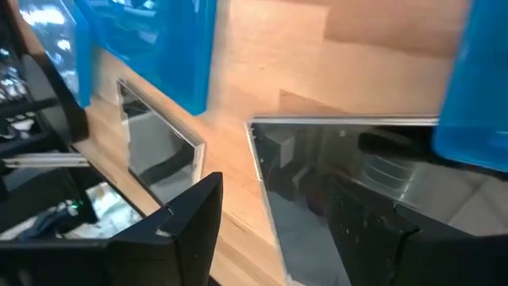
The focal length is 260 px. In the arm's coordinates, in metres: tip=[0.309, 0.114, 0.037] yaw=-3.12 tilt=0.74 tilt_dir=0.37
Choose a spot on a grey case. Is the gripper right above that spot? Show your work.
Grey case: at (300, 191)
Where the gripper would land: (328, 142)
Offset right in the picture ≈ -0.011 m
Offset up in the picture ≈ -0.042 m
Picture right, in the arm's axes = (cos(yaw), sin(yaw)) = (cos(-3.12), sin(-3.12)) = (-1.000, -0.022)
Picture up, in the arm's axes = (-sin(yaw), cos(yaw)) = (0.022, -1.000)
Move = offset right × picture right + offset up × picture up = -0.011 × (-1.000, -0.022) + (-0.042) × (0.022, -1.000) = (0.010, 0.042) m
New position = tip + move = (0.309, 0.114) + (0.010, 0.042) = (0.319, 0.156) m
Length of the move = √(0.010² + 0.042²) = 0.043 m
Lined up (within 0.02 m)? 0.043 ≥ 0.02, so no
